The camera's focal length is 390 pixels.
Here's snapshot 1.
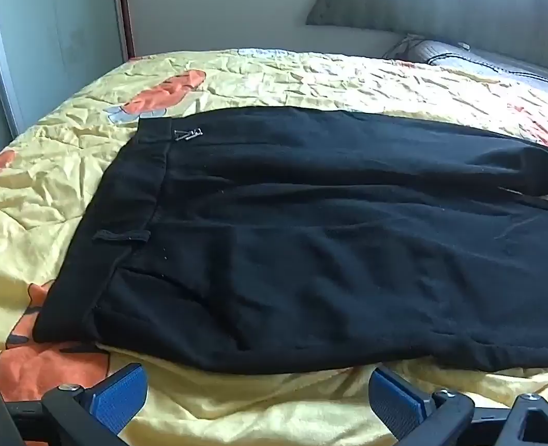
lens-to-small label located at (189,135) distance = 39.8 cm
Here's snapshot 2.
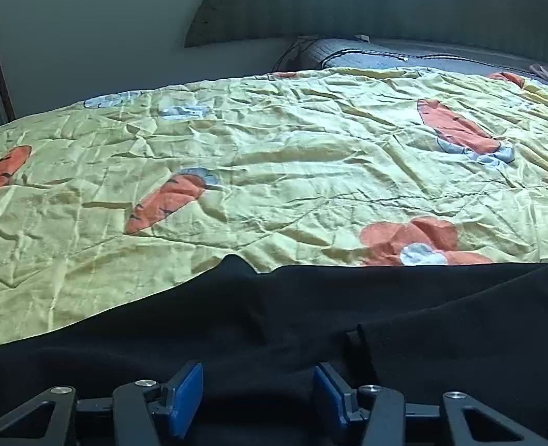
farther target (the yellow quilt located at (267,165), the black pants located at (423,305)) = the yellow quilt
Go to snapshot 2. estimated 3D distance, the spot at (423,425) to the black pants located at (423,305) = 12.2 cm
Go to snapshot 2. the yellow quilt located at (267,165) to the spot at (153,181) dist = 10.6 cm
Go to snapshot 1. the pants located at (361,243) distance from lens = 26.4 cm
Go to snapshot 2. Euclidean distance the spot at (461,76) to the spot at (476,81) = 4.2 cm
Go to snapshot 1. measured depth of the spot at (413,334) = 19.8 cm
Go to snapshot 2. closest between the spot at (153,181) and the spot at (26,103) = the spot at (153,181)
